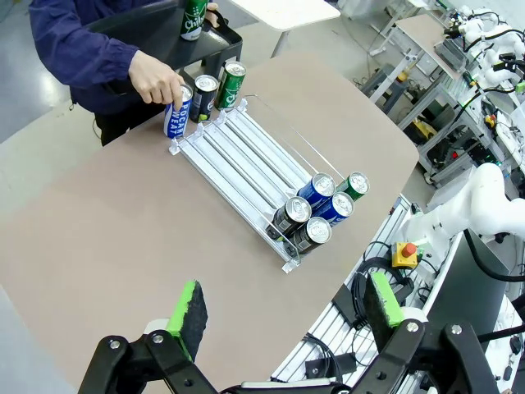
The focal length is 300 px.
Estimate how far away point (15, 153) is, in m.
1.306
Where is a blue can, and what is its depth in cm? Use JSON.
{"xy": [320, 189], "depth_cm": 55.8}
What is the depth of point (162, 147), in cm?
64.6
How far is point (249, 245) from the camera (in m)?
0.620
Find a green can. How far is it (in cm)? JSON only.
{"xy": [234, 74], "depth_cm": 63.0}
